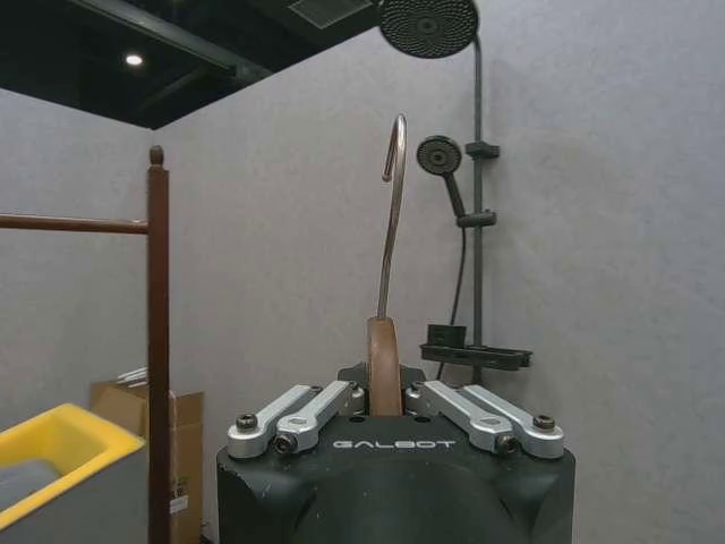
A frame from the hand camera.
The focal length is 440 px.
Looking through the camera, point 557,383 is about 112 cm away.
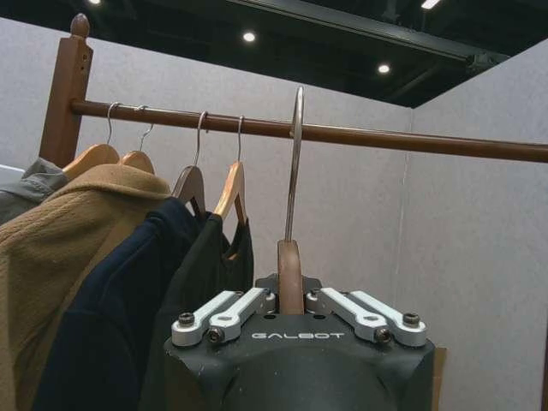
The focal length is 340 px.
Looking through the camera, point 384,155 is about 221 cm away.
